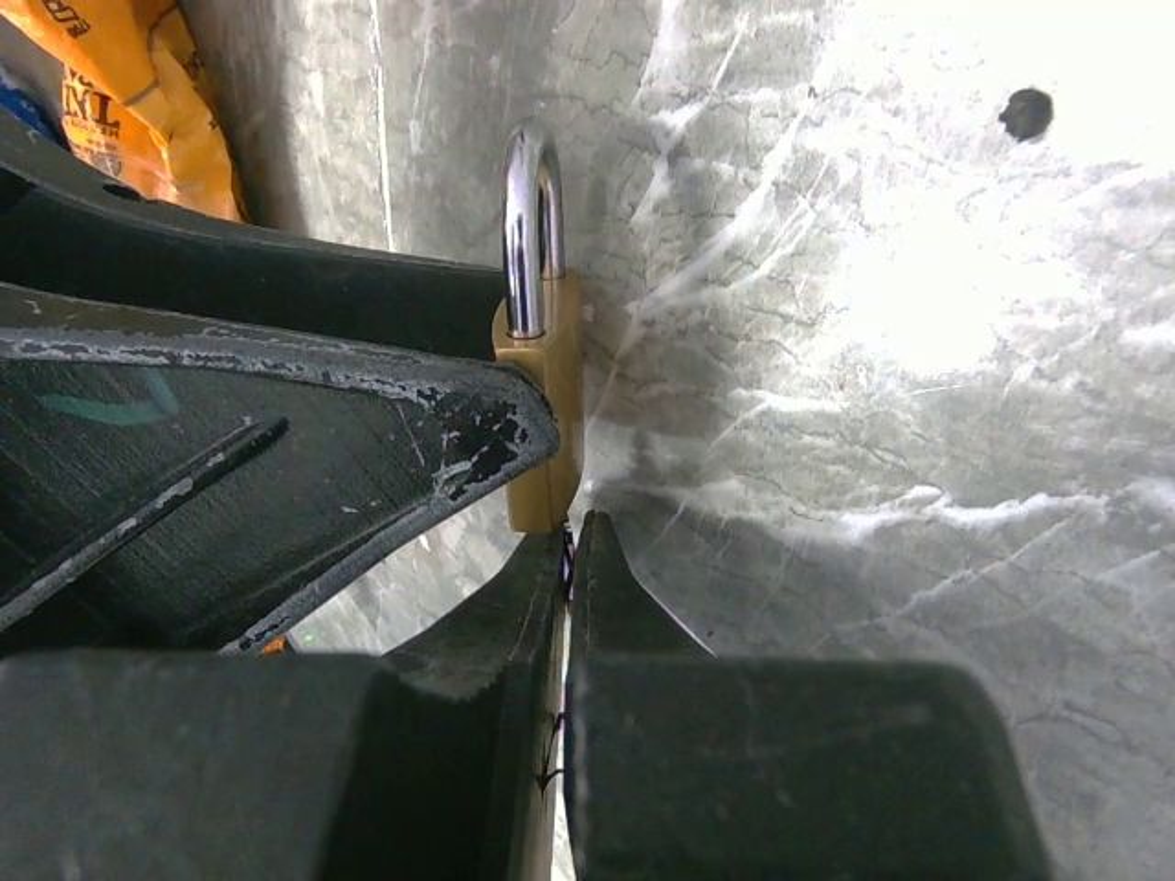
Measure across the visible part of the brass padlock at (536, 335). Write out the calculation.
Actual span ≈ 6.3 cm
Edges: (529, 120), (544, 531)
Span in pixels = sqrt((544 - 529)^2 + (531 - 120)^2) = 411 px
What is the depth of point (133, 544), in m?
0.102
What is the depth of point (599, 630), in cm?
8.5
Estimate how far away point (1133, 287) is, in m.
0.068
